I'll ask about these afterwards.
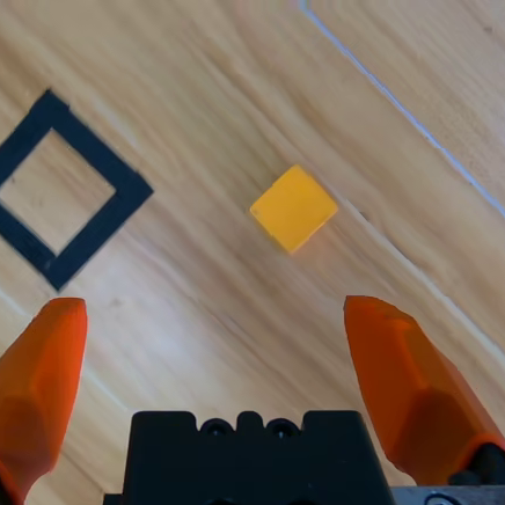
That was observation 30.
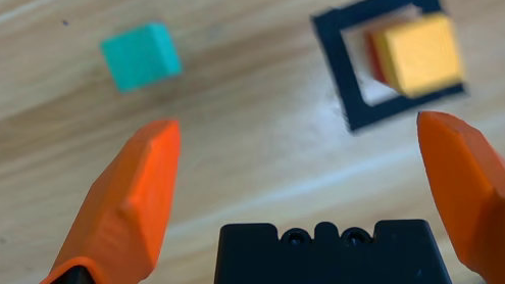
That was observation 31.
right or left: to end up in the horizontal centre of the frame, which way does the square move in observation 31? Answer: left
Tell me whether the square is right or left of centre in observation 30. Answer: left
